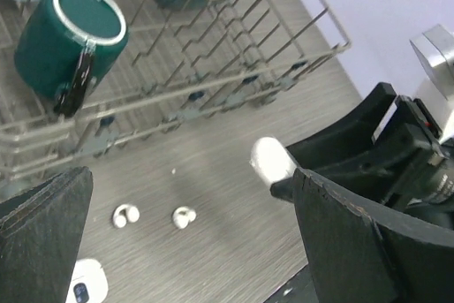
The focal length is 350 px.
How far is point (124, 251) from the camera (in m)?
0.359
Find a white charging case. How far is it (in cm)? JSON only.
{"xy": [87, 293], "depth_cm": 30.4}
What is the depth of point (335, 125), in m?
0.312
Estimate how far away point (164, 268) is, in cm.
37.3
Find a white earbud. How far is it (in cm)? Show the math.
Position in the image: (126, 214)
Edges: (112, 220), (137, 209)
Size in pixels = sqrt((137 - 112)**2 + (220 - 209)**2) = 27 px
Real size ~ 2.7 cm
Depth = focal length * real size / size in pixels = 350 * 2.7 / 27 = 35.0 cm
